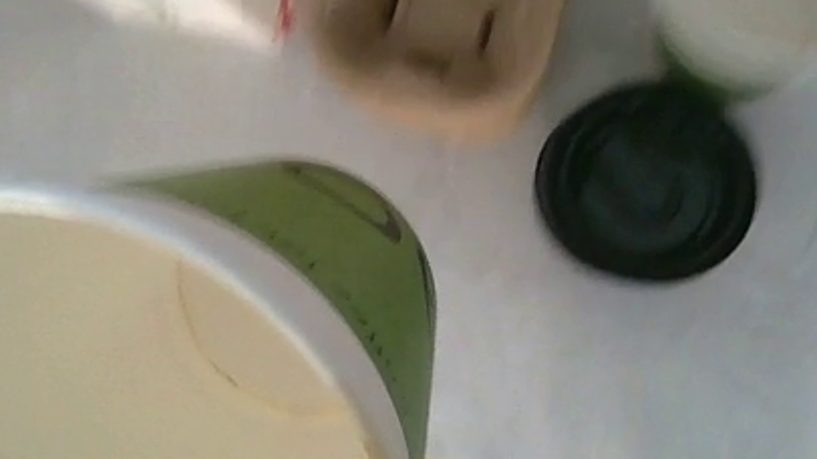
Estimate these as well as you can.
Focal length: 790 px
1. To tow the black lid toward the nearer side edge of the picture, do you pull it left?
no
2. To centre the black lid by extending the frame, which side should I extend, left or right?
right
